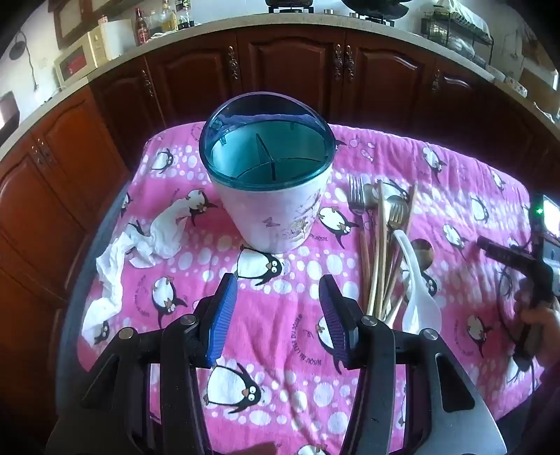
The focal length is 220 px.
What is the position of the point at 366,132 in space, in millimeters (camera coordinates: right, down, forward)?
(143, -153, 298)

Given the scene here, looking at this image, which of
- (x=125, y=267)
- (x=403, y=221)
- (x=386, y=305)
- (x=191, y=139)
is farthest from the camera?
(x=191, y=139)

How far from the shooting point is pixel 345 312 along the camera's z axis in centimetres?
8.4

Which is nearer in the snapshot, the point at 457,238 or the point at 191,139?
the point at 457,238

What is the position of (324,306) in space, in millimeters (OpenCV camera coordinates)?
(25, 40, 105)

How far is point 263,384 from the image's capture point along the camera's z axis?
156 millimetres

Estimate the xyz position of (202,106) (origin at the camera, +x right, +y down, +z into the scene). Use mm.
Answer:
(-320, -524, 777)

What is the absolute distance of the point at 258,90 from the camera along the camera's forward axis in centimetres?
72.6

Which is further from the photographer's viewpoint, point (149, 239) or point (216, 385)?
point (149, 239)

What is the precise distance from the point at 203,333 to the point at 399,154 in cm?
34.7

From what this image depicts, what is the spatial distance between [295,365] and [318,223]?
16.6 cm

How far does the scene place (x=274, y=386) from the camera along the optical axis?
6.09 inches

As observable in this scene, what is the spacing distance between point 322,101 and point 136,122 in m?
0.877

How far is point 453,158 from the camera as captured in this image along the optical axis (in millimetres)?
272

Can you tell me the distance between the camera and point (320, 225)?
262 millimetres

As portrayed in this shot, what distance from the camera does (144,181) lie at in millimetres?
310

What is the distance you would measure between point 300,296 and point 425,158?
0.968ft

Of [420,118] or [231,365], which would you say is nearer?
[231,365]

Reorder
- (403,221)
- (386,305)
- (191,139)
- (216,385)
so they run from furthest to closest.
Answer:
(191,139) > (403,221) > (386,305) > (216,385)

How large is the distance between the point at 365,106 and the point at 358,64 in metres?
0.189

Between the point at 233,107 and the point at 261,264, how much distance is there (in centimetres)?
16.8

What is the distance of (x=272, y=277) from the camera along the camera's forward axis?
0.731 ft

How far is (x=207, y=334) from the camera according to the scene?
0.073 m
